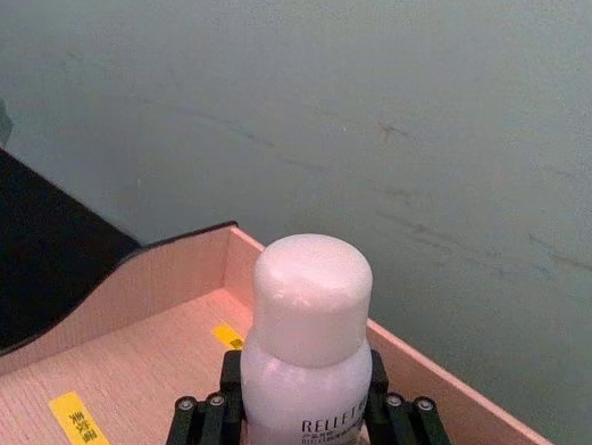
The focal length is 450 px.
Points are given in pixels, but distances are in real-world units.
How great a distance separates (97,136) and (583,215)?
49.5cm

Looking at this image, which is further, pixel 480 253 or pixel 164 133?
pixel 164 133

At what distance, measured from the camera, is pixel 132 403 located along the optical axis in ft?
0.785

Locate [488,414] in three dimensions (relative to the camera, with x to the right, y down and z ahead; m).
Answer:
(0.090, 0.091, 0.212)

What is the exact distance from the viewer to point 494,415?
210 mm

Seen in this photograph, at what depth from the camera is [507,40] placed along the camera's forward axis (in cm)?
24.8

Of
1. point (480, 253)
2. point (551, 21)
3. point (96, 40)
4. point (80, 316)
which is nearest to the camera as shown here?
point (551, 21)

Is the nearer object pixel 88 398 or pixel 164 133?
pixel 88 398

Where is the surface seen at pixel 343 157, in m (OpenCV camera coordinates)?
(0.035, -0.048, 0.333)

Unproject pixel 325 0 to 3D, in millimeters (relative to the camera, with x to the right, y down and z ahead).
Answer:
(20, -151, 305)

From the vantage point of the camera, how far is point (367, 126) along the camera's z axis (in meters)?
0.314

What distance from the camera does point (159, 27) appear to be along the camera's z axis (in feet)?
1.345

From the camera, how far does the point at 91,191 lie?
1.892 ft

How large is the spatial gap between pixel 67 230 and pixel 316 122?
359mm

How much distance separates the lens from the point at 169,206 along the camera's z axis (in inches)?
18.96

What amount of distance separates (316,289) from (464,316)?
23.0cm

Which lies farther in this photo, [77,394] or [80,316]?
[80,316]

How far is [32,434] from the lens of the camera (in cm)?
21.3

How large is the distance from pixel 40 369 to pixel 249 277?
0.460 ft

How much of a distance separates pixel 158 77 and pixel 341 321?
1.253ft

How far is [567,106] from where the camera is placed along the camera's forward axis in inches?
9.48

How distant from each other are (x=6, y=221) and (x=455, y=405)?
53.1cm

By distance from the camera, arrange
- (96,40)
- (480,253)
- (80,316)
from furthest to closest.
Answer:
(96,40) → (480,253) → (80,316)
